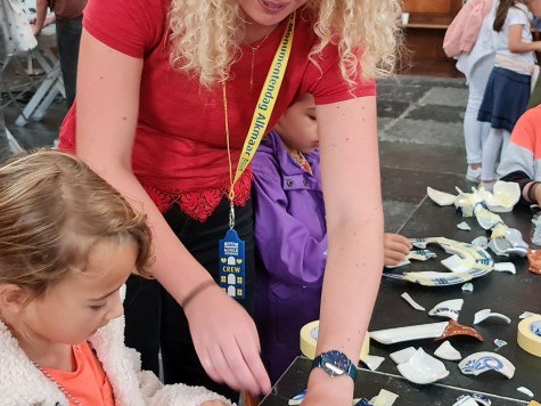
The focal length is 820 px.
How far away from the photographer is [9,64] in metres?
9.27

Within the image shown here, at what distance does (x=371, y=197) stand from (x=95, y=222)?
0.56 meters

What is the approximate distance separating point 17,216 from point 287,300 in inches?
40.4

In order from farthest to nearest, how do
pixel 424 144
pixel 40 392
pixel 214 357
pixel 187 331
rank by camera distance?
pixel 424 144 → pixel 187 331 → pixel 214 357 → pixel 40 392

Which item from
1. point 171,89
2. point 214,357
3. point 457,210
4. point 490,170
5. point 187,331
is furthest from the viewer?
point 490,170

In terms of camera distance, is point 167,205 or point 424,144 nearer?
point 167,205

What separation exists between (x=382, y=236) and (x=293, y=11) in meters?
0.44

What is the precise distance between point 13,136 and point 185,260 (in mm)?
5379

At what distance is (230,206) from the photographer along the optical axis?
69.5 inches

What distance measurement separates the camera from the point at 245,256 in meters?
1.74

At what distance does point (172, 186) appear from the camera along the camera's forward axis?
5.56 feet

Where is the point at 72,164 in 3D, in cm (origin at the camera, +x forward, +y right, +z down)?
(120, -29, -6)

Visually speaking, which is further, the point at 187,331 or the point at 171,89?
the point at 187,331

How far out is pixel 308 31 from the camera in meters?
1.58

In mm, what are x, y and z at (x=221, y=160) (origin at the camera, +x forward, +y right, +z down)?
(1704, -103, -90)

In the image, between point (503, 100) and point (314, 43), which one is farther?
point (503, 100)

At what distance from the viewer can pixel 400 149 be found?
244 inches

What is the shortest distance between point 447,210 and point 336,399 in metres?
1.23

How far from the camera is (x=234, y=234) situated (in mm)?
1674

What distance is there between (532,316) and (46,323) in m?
0.97

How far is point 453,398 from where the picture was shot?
138cm

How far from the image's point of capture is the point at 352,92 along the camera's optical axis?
5.01 feet

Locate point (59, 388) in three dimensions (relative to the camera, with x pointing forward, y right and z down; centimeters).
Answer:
(117, -30, 26)
